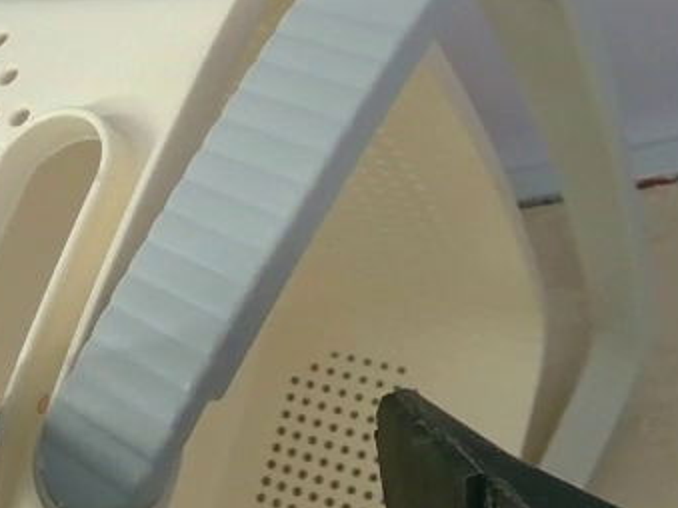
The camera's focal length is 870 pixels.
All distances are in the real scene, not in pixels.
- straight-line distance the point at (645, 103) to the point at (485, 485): 46 centimetres
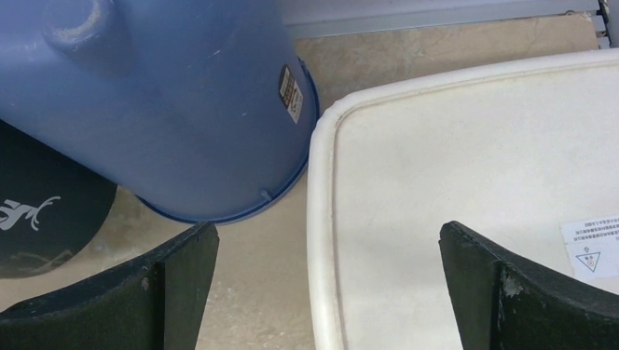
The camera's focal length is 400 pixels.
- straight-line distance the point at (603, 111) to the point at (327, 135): 16 centimetres
